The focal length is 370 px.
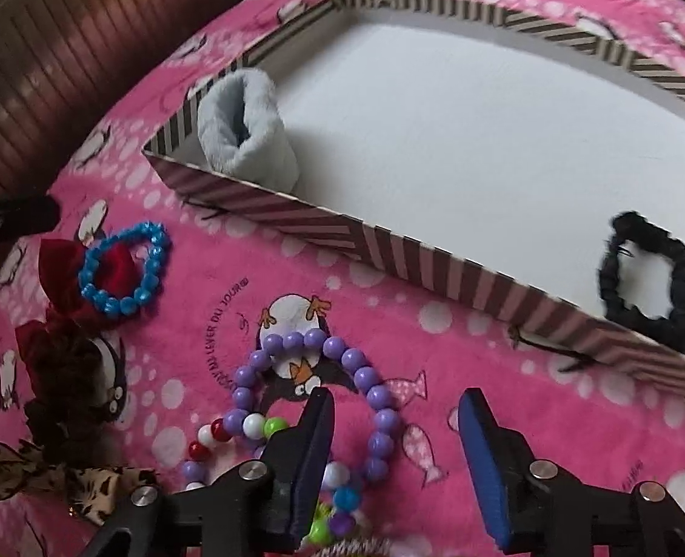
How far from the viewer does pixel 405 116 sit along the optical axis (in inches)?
8.01

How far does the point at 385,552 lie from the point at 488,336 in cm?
9.0

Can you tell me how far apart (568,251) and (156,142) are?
0.746 feet

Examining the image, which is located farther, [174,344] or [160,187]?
[160,187]

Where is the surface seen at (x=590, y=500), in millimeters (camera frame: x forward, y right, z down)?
(55, 51, 46)

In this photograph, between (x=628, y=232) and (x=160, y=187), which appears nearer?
(x=628, y=232)

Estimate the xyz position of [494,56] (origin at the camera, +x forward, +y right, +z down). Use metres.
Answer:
(0.223, 0.105, -0.166)

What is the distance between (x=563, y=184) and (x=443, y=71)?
0.119 metres

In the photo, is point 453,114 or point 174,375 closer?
point 174,375

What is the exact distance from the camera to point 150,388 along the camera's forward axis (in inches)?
6.17

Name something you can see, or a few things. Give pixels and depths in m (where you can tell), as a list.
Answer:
- black scrunchie (650, 280): 0.129 m
- striped box (362, 244): 0.142 m
- purple bead bracelet (378, 397)
- pale blue fluffy band (247, 135)
- leopard-print bow (53, 480)

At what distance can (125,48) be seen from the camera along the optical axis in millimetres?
378

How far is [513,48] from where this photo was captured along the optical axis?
22.6 centimetres

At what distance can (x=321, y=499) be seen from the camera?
12.0cm

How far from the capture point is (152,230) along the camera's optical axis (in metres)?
0.196

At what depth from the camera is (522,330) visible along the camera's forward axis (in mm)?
135

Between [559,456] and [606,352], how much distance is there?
43mm

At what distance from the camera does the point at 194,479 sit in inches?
5.17
